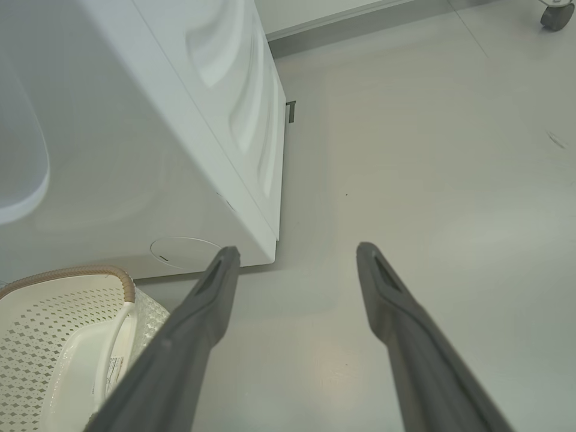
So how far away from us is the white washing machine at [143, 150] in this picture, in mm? 257 mm
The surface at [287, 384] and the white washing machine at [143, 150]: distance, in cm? 31.6 cm
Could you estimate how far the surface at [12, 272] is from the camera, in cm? 49.5 cm
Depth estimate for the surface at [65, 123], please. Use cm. 23.4 cm
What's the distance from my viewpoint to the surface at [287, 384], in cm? 37.2 cm
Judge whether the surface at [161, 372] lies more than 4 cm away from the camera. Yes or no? Yes
